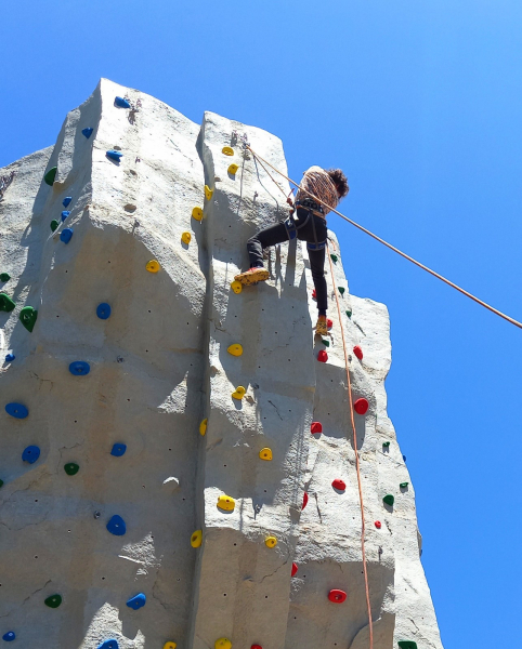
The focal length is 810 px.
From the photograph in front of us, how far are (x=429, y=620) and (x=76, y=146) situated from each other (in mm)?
4899

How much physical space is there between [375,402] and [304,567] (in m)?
1.90

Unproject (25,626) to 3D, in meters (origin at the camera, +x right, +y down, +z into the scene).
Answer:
(-1.43, 1.84, 4.95)

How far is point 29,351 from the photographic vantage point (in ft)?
18.2

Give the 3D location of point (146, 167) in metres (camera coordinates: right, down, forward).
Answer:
(-0.91, -1.25, 6.45)

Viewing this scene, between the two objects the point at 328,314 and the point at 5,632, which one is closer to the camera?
the point at 5,632

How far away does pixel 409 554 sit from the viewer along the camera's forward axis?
7.03 metres

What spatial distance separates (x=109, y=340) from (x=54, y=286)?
0.53 m

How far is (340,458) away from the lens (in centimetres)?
647

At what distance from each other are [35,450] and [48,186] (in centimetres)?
281

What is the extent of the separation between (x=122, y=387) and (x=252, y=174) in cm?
232

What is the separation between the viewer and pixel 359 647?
5.62 m

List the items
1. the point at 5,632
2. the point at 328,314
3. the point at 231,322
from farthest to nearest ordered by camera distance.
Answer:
the point at 328,314
the point at 231,322
the point at 5,632

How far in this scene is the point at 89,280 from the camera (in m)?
5.71

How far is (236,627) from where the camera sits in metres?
5.21

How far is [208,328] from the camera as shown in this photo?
19.4 feet

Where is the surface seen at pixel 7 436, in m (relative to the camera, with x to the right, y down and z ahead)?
(-1.69, 0.74, 5.39)

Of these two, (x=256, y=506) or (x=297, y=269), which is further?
(x=297, y=269)

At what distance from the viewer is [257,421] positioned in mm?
5645

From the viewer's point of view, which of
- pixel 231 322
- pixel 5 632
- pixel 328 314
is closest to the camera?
pixel 5 632

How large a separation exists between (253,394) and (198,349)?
56 centimetres

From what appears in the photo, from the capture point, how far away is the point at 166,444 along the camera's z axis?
18.5 ft
